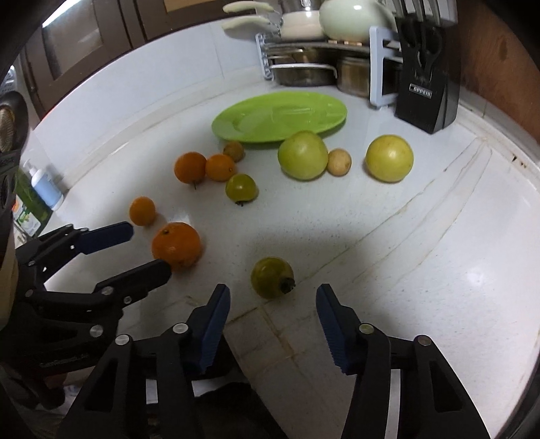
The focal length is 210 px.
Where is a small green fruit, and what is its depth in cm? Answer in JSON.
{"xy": [272, 278], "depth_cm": 12.8}
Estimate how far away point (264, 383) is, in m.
0.107
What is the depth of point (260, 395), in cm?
10.2
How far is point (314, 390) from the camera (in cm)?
10.0
